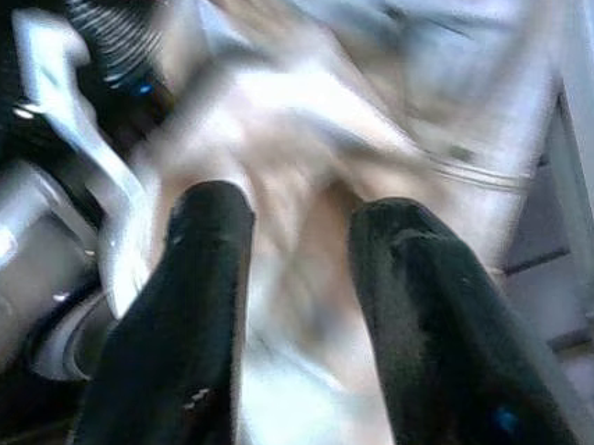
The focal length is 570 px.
The real-world distance between the surface at (x=413, y=256) and the surface at (x=473, y=257) is approximately 0.01 meters.
The scene depth at the surface at (x=413, y=256) is 0.08 meters.
From the lens, the surface at (x=398, y=273) is about 0.08 meters away.
The distance from the camera to the surface at (x=399, y=429) comes out to 0.08 meters.
As far as I can tell, the surface at (x=436, y=334) is 0.07 meters from the camera.
The surface at (x=473, y=257) sits 0.08 meters from the camera.
